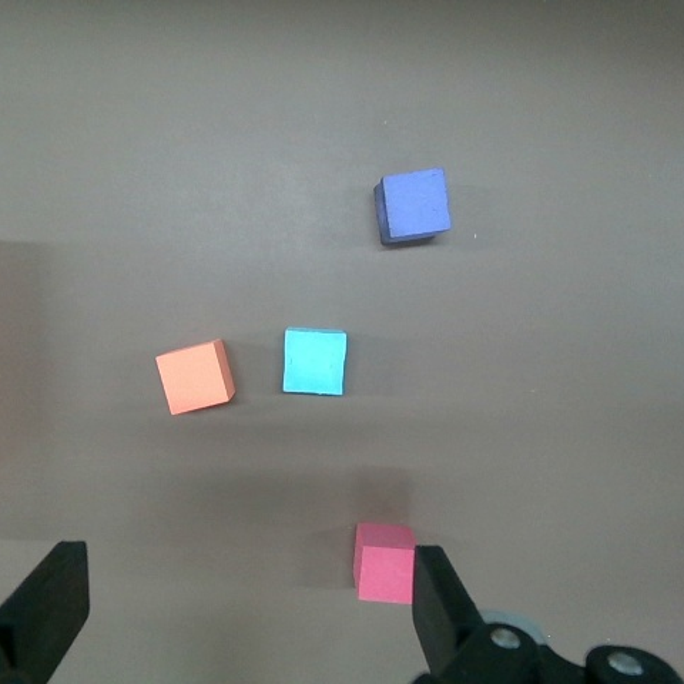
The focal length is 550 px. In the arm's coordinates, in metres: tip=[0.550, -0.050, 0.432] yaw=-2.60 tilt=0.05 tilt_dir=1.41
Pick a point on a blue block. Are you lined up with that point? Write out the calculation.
Blue block: pixel (314, 352)
Spot straight below the gripper: (289, 363)
Gap right in the picture ≈ 0.024 m
Gap up in the picture ≈ 0.010 m
Picture right, in the arm's axes = (cos(yaw), sin(yaw)) = (cos(-2.60), sin(-2.60)) = (-0.857, -0.516)
Picture up, in the arm's axes = (-sin(yaw), cos(yaw)) = (0.516, -0.857)
Move = gap right × picture right + gap up × picture up = 0.024 × (-0.857, -0.516) + 0.010 × (0.516, -0.857) = (-0.015, -0.021) m
Goal = tip + move = (0.550, -0.050) + (-0.015, -0.021) = (0.535, -0.071) m
Length of the move = √((-0.015)² + (-0.021)²) = 0.026 m
Lined up (within 0.02 m)? 0.026 ≥ 0.02, so no
